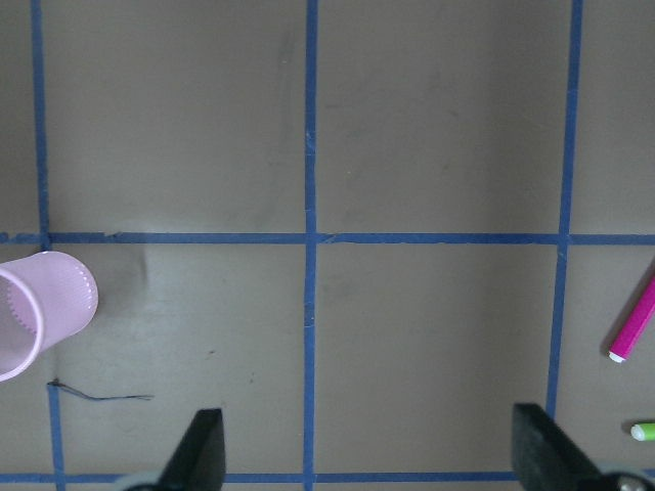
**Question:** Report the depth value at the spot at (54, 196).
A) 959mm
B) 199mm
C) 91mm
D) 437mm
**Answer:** D

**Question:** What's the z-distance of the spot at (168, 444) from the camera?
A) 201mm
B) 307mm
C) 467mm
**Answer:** C

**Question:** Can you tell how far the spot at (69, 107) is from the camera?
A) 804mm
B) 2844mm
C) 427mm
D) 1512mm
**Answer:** C

